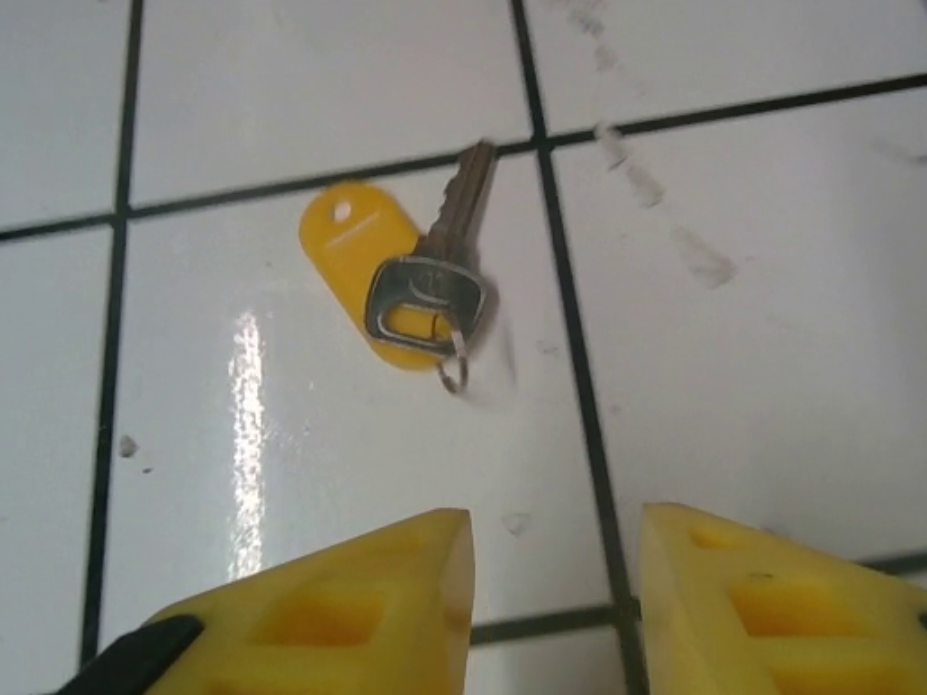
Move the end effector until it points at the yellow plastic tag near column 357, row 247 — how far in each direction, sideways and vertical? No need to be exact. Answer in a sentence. In the plane normal to the approach direction, the tool must move to align with the yellow plastic tag near column 357, row 247 by 4 cm left and 1 cm up.
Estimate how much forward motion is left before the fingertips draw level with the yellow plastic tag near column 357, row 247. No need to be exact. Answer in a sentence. Ignoring sideways offset, the yellow plastic tag near column 357, row 247 is ahead of the fingertips along the gripper's pointing direction by 7 cm.
